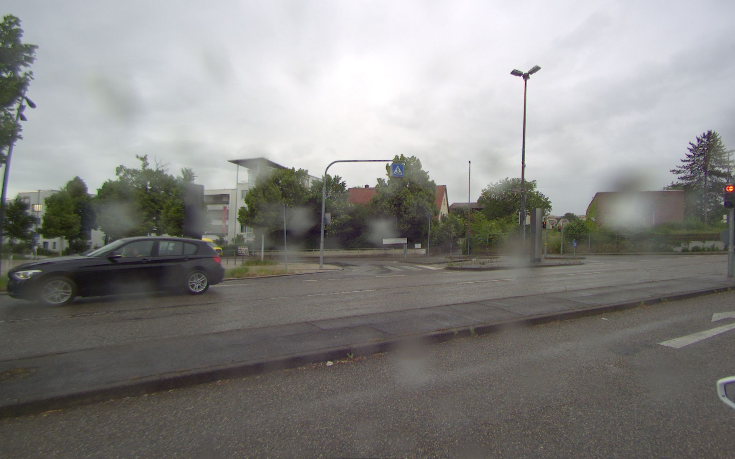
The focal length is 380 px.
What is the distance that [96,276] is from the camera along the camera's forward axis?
7975 millimetres

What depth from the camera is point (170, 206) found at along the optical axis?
30.4 metres

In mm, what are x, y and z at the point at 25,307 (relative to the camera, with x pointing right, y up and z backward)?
(-6614, -1392, -7224)

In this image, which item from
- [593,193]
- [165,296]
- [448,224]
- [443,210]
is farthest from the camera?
[593,193]

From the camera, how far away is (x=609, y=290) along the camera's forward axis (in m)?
8.88

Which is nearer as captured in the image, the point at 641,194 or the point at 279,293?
the point at 279,293

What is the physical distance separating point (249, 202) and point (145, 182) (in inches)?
1628

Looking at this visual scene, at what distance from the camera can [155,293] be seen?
8.99 m

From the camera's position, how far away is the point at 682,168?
6672 centimetres

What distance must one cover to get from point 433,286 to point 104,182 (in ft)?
225

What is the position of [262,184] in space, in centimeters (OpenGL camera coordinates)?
(-799, 344, -2796)

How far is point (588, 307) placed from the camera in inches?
286

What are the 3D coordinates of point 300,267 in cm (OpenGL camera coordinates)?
(-306, -149, -1645)

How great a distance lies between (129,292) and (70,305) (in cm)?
168

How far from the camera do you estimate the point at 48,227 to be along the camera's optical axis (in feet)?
129

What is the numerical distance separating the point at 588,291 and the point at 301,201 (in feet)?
139

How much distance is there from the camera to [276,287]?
10.1 meters

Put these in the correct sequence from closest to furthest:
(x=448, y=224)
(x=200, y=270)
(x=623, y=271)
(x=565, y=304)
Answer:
(x=565, y=304) → (x=200, y=270) → (x=623, y=271) → (x=448, y=224)

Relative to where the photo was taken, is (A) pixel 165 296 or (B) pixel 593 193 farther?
(B) pixel 593 193

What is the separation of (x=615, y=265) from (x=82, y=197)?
253 ft

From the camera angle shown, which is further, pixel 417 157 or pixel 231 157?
pixel 231 157

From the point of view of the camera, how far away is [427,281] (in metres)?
11.7

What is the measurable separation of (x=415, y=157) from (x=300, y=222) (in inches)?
666
